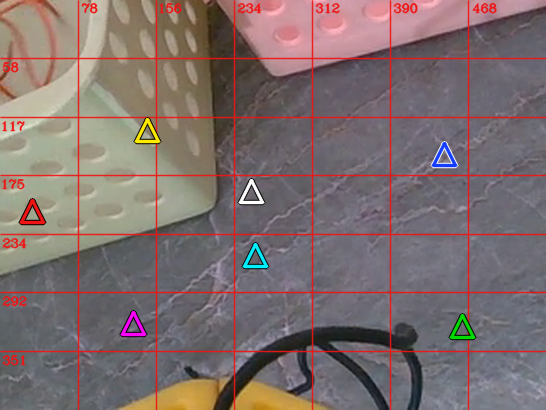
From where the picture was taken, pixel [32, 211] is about 8 inches away.
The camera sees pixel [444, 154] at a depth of 8 inches.
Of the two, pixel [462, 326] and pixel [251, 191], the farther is pixel [251, 191].
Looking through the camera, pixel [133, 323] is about 8 inches away.
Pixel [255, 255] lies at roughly 8 inches from the camera.
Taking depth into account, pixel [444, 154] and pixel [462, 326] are 2 inches apart.
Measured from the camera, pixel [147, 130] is 7 inches away.
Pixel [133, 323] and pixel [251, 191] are 2 inches apart.
